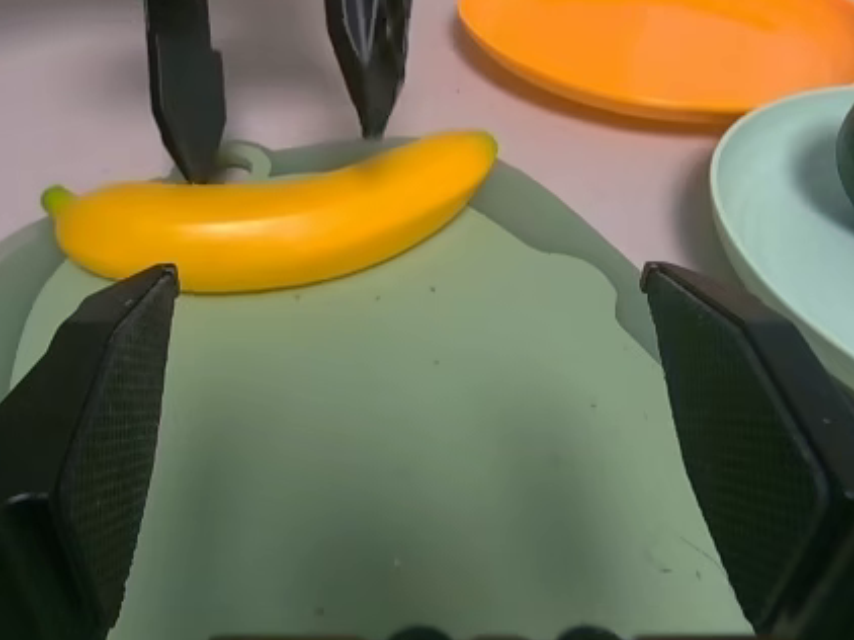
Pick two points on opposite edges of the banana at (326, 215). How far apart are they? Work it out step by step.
True size ≈ 13.4 cm
Edge pixels: (64, 252), (471, 196)
Apparent size = √((471 - 64)² + (252 - 196)²) = 411 px
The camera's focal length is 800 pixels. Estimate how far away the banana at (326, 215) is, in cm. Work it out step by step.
Distance from the camera = focal length × true size / apparent size = 800 × 13.4 / 411 = 26.1 cm
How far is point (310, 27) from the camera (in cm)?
40.5
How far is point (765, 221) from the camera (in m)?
0.268
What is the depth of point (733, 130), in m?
0.277
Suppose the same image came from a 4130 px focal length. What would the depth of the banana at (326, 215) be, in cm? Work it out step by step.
Distance from the camera = focal length × true size / apparent size = 4130 × 13.4 / 411 = 134.7 cm
